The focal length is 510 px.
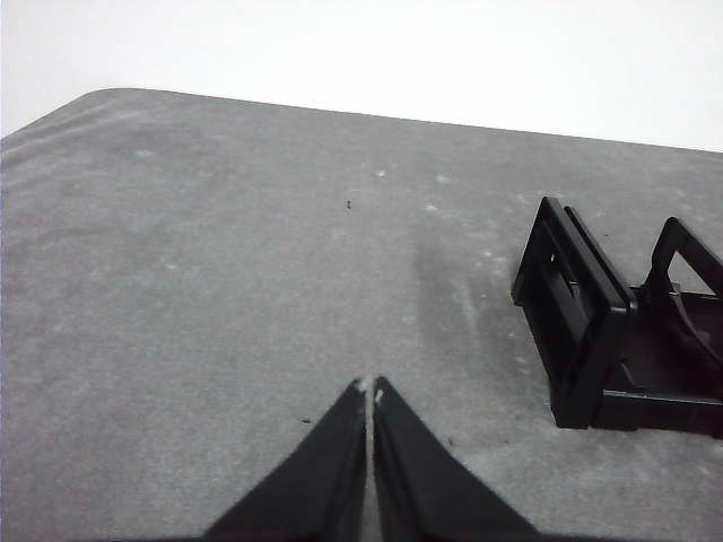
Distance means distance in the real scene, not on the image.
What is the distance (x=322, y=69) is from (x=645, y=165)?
1.398 feet

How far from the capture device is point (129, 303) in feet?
1.06

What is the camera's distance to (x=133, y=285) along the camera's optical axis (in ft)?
1.11

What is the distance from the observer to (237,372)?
11.14 inches

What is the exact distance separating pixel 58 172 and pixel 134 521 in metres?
0.37

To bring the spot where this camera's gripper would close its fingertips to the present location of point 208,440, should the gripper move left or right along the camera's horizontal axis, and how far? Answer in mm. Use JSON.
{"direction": "left", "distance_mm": 78}

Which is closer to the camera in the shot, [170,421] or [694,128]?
[170,421]

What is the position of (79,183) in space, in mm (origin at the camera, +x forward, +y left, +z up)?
(453, 255, 77)

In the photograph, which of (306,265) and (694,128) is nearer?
(306,265)

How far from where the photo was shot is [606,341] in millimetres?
240

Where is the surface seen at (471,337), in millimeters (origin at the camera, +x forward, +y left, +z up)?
(329, -65, -42)

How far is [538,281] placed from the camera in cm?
33.6

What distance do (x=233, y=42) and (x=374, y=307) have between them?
1.570ft

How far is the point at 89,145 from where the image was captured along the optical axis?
52.6 cm

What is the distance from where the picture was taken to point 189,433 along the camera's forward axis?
0.810 ft

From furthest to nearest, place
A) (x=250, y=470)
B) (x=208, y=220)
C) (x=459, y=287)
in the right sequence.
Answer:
(x=208, y=220)
(x=459, y=287)
(x=250, y=470)

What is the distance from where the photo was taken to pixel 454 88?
67.7cm

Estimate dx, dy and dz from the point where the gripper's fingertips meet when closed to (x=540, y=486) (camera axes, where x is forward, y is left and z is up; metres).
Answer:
(0.118, -0.079, -0.071)

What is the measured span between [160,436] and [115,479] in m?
0.03

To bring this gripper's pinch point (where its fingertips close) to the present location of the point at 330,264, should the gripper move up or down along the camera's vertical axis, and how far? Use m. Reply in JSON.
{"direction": "up", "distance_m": 0.035}

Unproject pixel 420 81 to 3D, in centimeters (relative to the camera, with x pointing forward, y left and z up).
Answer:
(67.3, -6.6, 24.9)

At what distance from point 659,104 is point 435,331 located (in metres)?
0.55

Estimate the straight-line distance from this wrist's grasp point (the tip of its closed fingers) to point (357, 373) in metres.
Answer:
0.17

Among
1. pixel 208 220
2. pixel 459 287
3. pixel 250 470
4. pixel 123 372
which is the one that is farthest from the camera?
pixel 208 220

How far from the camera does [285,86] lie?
26.92 inches

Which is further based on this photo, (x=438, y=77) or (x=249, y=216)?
(x=438, y=77)

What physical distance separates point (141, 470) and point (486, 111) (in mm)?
611
